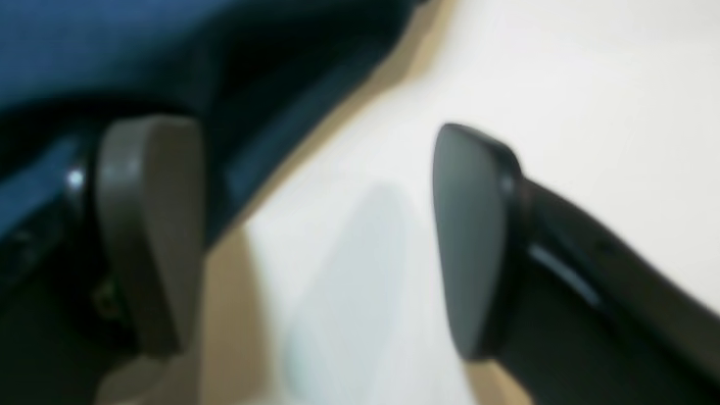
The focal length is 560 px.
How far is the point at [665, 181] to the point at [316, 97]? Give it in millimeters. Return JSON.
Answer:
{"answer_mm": 82}
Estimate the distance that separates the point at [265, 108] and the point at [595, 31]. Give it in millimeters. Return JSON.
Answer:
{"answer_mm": 82}
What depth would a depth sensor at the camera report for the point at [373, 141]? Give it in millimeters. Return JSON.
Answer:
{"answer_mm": 123}
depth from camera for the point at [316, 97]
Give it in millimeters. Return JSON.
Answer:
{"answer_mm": 123}
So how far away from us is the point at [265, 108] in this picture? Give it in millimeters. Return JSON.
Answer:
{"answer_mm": 122}
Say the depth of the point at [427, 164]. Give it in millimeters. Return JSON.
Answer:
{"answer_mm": 124}
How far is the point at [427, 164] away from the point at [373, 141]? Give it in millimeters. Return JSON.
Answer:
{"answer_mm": 13}
